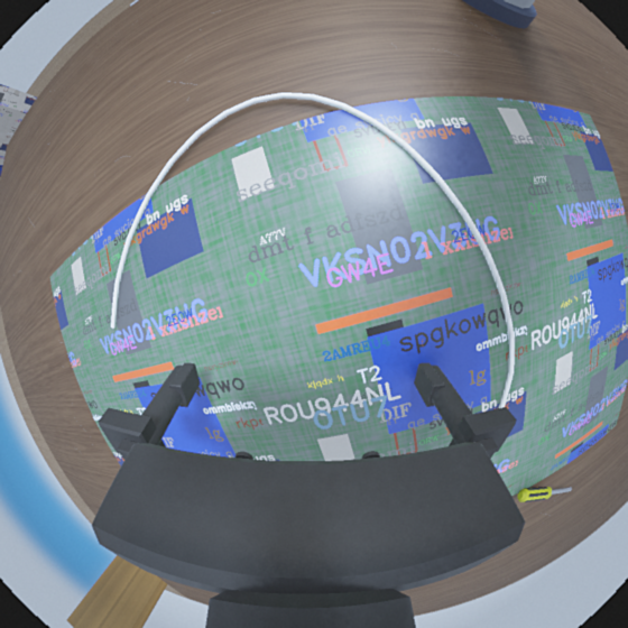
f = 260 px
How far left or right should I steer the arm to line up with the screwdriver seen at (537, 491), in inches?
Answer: The sideways correction needed to align the end effector with the screwdriver seen at (537, 491) is 7.5in to the right.
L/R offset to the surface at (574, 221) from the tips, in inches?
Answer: The left/right displacement of the surface at (574, 221) relative to the tool tip is 6.7in to the right.
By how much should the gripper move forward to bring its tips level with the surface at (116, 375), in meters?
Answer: The approach depth from the fingertips to the surface at (116, 375) is about 0.027m.
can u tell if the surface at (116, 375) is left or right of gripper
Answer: The side of the gripper that the surface at (116, 375) is on is the left.
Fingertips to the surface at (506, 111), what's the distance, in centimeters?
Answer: The distance separating the surface at (506, 111) from the fingertips is 19.8cm.
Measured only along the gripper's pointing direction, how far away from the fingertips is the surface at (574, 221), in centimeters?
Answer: In the pointing direction, the distance still to close between the jaws and the surface at (574, 221) is 0.9cm.
